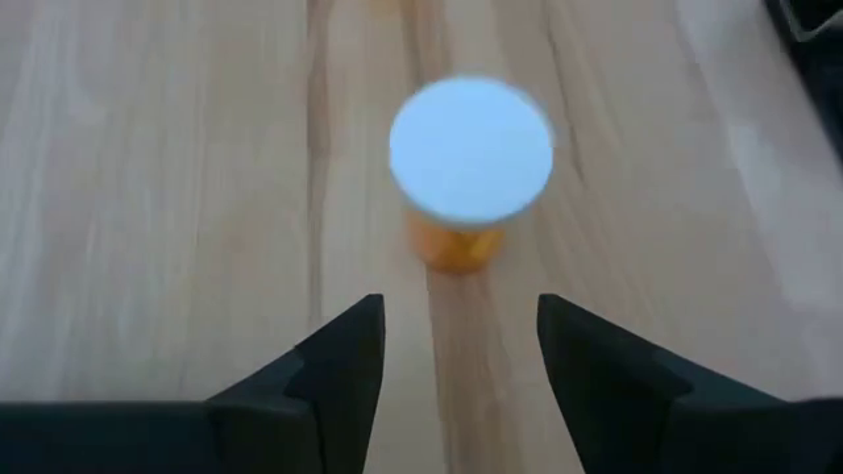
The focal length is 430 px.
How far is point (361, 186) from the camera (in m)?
0.184
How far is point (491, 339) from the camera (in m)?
0.162
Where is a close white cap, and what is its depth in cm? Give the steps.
Position in the image: (472, 136)
Edge pixels: (391, 152), (552, 152)
Span in pixels = 552 − 391 = 161 px
True span ≈ 4.3 cm
Depth = focal length × true span / span in pixels = 430 × 4.3 / 161 = 11.5 cm
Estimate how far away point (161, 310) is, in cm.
16.7
